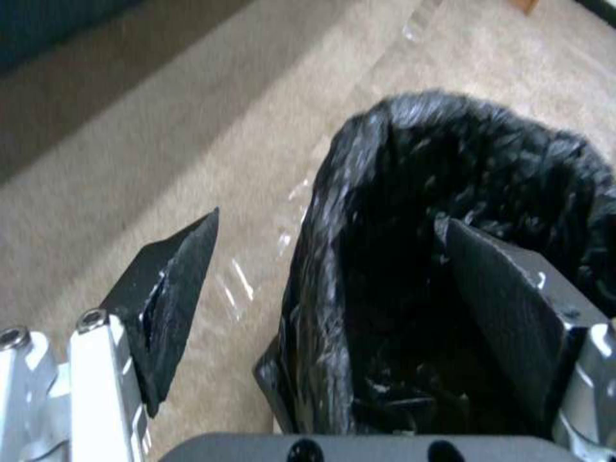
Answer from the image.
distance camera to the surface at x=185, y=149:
47 centimetres
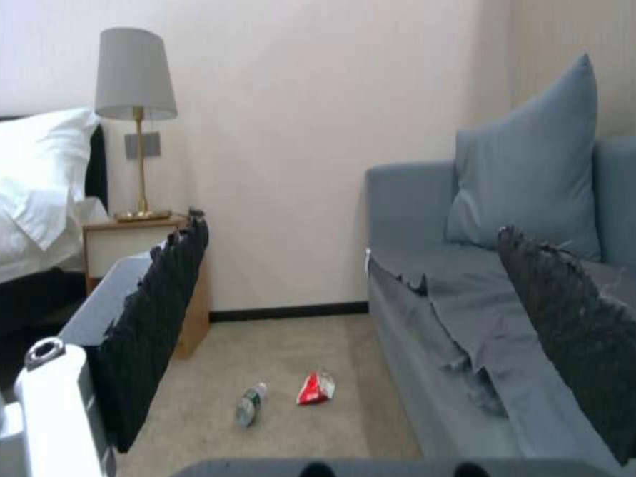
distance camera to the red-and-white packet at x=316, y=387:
116 centimetres
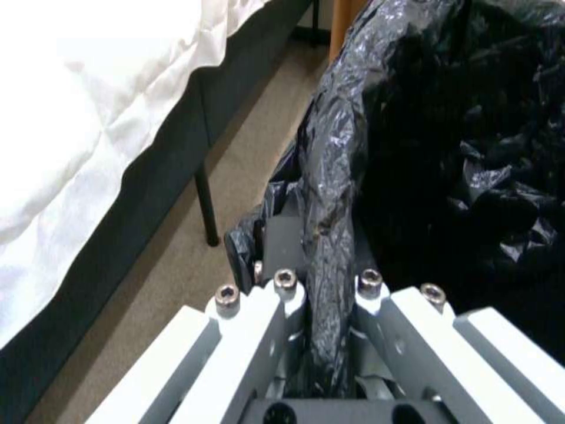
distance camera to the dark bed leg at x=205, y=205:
59 centimetres
